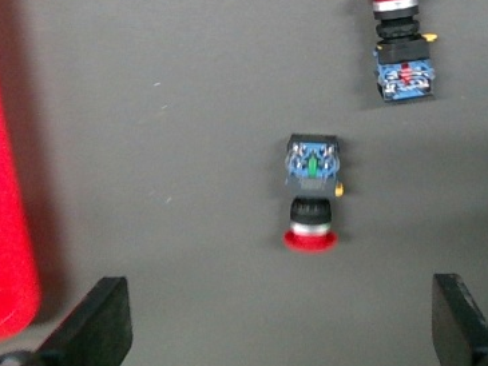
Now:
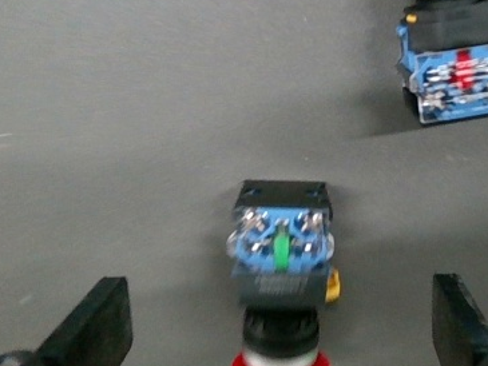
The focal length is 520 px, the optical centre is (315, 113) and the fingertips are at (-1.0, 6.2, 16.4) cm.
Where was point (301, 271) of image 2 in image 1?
[322, 177]
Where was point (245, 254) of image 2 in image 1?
[293, 168]
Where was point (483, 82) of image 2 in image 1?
[415, 79]
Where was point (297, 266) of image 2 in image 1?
[320, 175]
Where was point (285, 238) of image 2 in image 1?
[314, 160]
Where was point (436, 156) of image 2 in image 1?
[395, 121]
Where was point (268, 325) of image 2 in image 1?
[304, 206]
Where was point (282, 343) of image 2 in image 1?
[311, 216]
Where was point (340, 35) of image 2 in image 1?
[344, 55]
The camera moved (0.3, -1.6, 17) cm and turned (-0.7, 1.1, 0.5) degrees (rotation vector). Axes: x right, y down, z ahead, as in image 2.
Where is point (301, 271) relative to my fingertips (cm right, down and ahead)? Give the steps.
Match in image 1: (322, 177)
Lens distortion: small
Corrected for the turn = (322, 177) rotated by (0.7, -1.1, -0.5) degrees = (313, 171)
Disparity in y = 171 - 271 = -100 px
Pixels from centre = 171 - 113 = 58 px
Depth = (focal length · move down - pixels from centre · move ahead) / disparity = (520 · (-1.6) - 58 · 17) / (-100) = (-832 - 986) / (-100) = -1818 / (-100) = 18.2 cm
Right of the camera = (x - centre x) · depth / focal length = (301 - 315) · 18.2 / 520 = -0.5 cm
Down from the camera = (y - centre y) · depth / focal length = (271 - 113) · 18.2 / 520 = 5.5 cm
From the fingertips = (right, down, depth) - fingertips = (-0.5, 5.5, 18.2) - (-1.0, 6.2, 16.4) = (0.5, -0.7, 1.8) cm
Would the fingertips close on that exact spot? no
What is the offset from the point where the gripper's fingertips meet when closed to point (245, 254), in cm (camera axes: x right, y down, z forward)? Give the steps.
Match in image 1: (293, 168)
Lens distortion: small
Corrected for the turn = (293, 168) rotated by (0.7, -1.1, -0.5) degrees = (283, 162)
Disparity in y = 162 - 254 = -92 px
Pixels from centre = 162 - 113 = 49 px
Depth = (focal length · move down - pixels from centre · move ahead) / disparity = (520 · (-1.6) - 49 · 17) / (-92) = (-832 - 833) / (-92) = -1665 / (-92) = 18.1 cm
Right of the camera = (x - centre x) · depth / focal length = (245 - 315) · 18.1 / 520 = -2.4 cm
Down from the camera = (y - centre y) · depth / focal length = (254 - 113) · 18.1 / 520 = 4.9 cm
From the fingertips = (right, down, depth) - fingertips = (-2.4, 4.9, 18.1) - (-1.0, 6.2, 16.4) = (-1.4, -1.3, 1.7) cm
Would the fingertips close on that exact spot? no
